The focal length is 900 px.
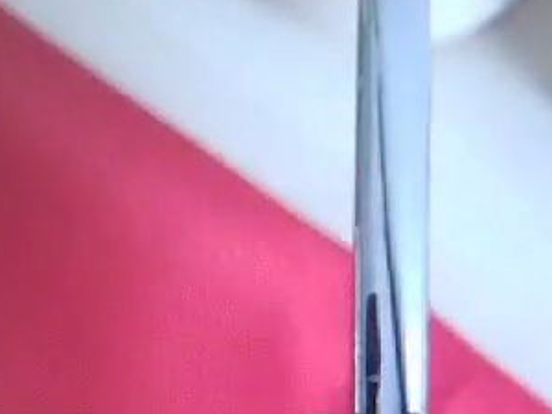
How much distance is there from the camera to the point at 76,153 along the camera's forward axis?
218 millimetres

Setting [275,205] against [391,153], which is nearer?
[391,153]

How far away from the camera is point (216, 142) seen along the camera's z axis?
220 mm

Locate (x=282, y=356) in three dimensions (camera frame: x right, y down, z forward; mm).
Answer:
(1, 34, 204)

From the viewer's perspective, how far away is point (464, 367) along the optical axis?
203 millimetres

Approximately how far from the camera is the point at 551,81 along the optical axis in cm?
22.4

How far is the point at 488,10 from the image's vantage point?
0.703 ft

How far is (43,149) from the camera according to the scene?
0.219 m

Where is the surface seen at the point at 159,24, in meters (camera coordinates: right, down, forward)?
(-0.028, -0.044, 0.228)

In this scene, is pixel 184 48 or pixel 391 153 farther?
pixel 184 48

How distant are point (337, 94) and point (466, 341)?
0.068 m

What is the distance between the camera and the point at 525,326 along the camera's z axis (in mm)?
207

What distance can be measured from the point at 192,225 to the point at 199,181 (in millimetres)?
11

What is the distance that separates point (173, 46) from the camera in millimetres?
227

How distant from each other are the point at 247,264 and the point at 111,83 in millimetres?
55

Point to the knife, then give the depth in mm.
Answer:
[391, 161], 101 mm

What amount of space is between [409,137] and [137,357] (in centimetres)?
12.1
